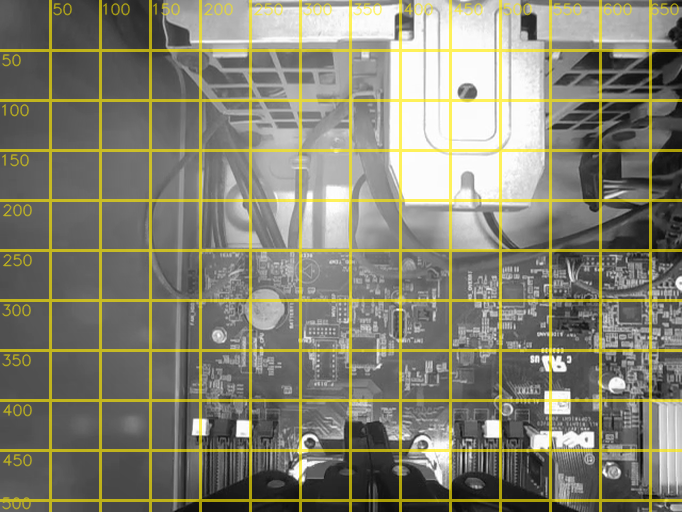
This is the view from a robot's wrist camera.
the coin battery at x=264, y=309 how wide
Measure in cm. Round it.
2 centimetres
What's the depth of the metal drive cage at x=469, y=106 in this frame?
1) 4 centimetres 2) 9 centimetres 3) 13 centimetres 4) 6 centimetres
3
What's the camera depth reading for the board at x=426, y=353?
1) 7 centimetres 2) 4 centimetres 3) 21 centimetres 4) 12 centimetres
3
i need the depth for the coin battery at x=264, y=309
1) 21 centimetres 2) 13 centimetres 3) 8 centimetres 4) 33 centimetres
1
